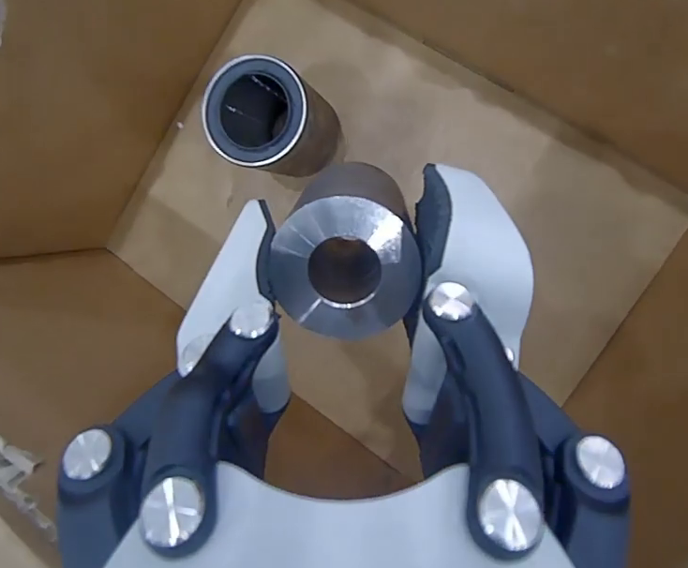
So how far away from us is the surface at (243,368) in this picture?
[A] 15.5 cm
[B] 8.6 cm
B
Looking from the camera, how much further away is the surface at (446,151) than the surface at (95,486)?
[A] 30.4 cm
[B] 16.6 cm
B
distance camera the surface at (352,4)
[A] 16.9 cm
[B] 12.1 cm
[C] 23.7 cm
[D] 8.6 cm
C
